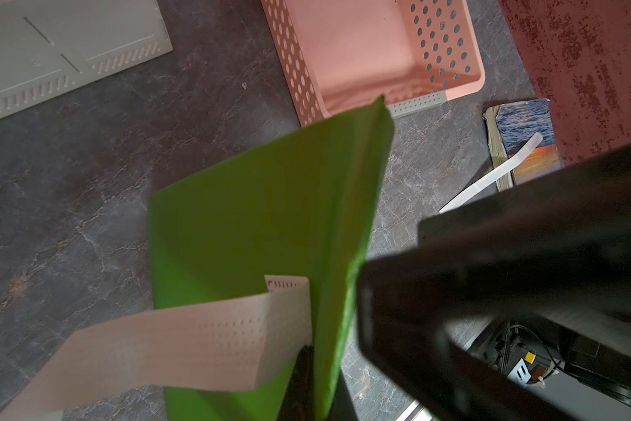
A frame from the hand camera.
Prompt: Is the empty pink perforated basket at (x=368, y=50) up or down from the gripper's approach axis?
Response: up

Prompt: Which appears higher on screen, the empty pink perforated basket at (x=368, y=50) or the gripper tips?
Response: the empty pink perforated basket at (x=368, y=50)

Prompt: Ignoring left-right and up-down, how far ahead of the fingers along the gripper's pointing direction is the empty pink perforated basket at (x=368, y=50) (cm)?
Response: 32.1

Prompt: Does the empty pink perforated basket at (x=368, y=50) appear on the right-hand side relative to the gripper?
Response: yep

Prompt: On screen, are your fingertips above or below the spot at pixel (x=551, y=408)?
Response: above

